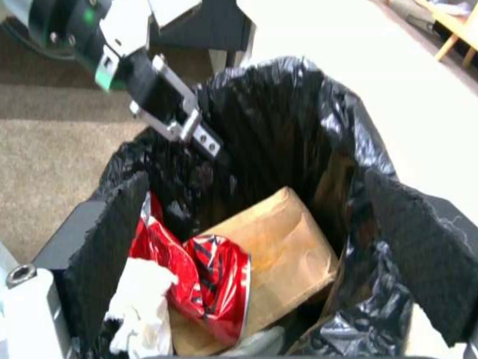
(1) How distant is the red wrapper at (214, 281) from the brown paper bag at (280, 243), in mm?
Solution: Estimated: 66 mm.
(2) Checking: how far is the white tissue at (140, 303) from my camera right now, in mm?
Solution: 179 mm, roughly.
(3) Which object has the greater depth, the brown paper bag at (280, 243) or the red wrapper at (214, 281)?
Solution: My answer is the brown paper bag.
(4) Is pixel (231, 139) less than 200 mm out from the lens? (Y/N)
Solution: N
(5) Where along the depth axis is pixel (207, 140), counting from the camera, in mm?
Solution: Its depth is about 245 mm.
